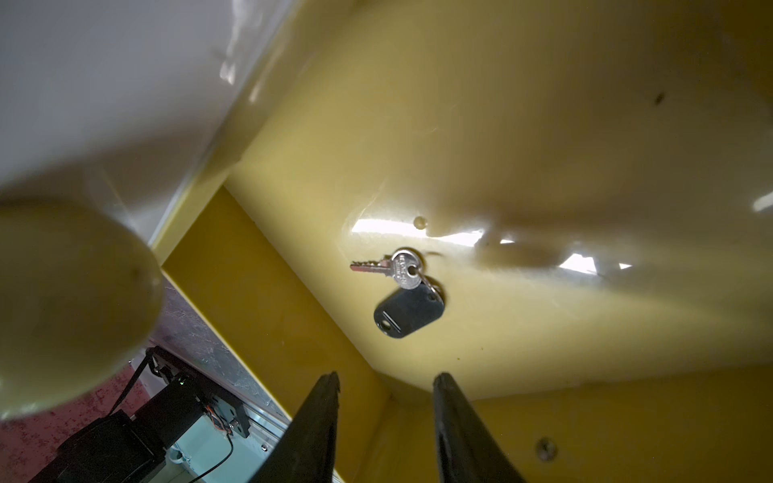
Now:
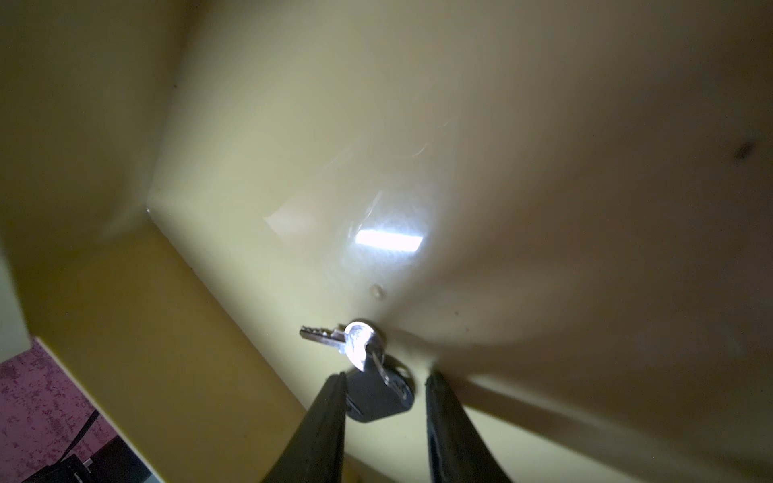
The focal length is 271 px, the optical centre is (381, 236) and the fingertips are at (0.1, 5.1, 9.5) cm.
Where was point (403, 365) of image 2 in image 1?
[437, 283]
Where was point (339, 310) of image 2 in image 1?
[386, 243]
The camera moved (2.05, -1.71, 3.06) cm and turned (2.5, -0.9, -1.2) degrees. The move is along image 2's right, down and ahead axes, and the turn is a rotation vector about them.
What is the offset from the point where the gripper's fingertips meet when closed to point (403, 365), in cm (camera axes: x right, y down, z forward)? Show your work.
Match in image 1: (437, 283)
Lens distortion: small
With the camera's turn undone = (437, 283) rotated by (-2.5, 0.9, 1.2) degrees = (441, 297)
Parallax in y = 297 - 365 = -68 px
Pixels from centre = 297 - 236 = 61 px
Depth = (focal length · move down - pixels from centre · move ahead) / parallax = (271 · (-1.71) - 61 · 3.06) / (-68) = (-463.41 - 186.66) / (-68) = -650.07 / (-68) = 9.6 cm
Right of the camera ≈ 0.8 cm
Down from the camera ≈ 4.3 cm
From the fingertips = (right, down, depth) - fingertips = (0.8, 4.3, 9.6) - (0.1, 5.1, 9.5) = (0.7, -0.8, 0.1) cm
Would closing now pinch that exact spot? yes
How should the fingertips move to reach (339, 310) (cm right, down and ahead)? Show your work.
Match in image 1: (386, 243)
Lens distortion: small, but non-square pixels can throw off triangulation
Depth by eye ≈ 10.2 cm
Right of the camera ≈ -1.6 cm
Down from the camera ≈ 2.6 cm
From the fingertips = (right, down, depth) - fingertips = (-1.6, 2.6, 10.2) - (0.1, 5.1, 9.5) = (-1.7, -2.5, 0.7) cm
Would closing now pinch that exact spot? no
